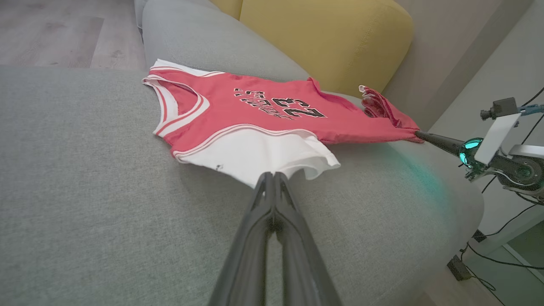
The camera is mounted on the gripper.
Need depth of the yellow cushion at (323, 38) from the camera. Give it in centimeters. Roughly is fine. 85 cm from the camera.
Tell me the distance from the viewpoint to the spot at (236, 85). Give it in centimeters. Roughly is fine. Estimated at 41 cm.
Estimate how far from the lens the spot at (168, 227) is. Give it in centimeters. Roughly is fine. Approximately 17 cm.
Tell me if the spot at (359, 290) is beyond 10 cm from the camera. yes
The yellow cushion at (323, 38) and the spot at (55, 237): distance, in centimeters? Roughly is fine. It comes to 96 cm.
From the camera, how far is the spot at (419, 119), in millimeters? Roughly 898 mm from the viewpoint.
